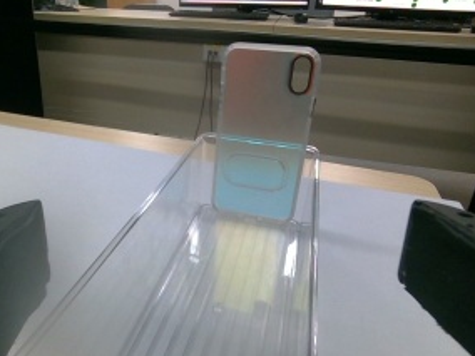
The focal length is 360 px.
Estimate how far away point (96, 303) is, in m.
0.171
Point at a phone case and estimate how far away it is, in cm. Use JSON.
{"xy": [270, 71], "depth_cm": 27.7}
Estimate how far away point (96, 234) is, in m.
0.309
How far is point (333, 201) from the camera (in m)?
0.365
